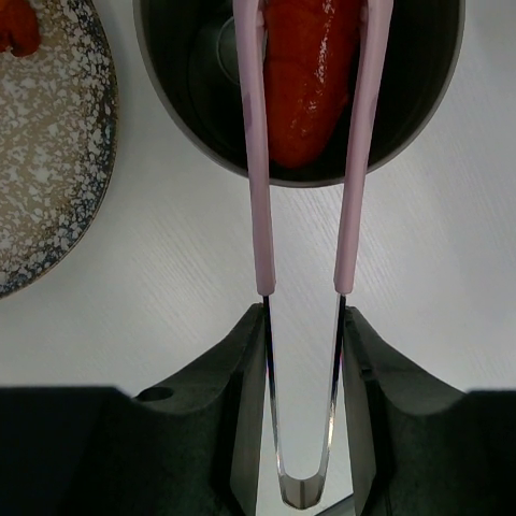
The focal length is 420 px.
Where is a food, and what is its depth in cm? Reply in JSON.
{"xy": [313, 42], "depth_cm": 11.0}
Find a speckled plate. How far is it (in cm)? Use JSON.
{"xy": [43, 108], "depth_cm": 24.8}
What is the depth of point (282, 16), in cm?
10.6
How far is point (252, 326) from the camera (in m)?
0.119
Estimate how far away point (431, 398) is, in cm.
7.1
